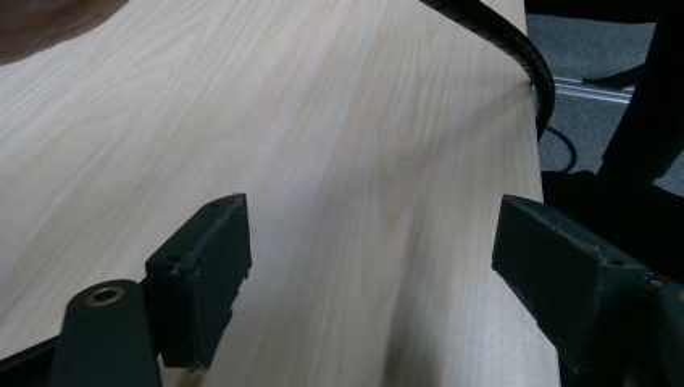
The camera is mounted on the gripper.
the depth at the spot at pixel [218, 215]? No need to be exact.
9 centimetres
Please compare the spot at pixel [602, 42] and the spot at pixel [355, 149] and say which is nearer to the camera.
the spot at pixel [355, 149]
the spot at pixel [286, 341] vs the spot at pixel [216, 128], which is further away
the spot at pixel [216, 128]
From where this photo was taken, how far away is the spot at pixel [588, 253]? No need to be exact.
7 centimetres
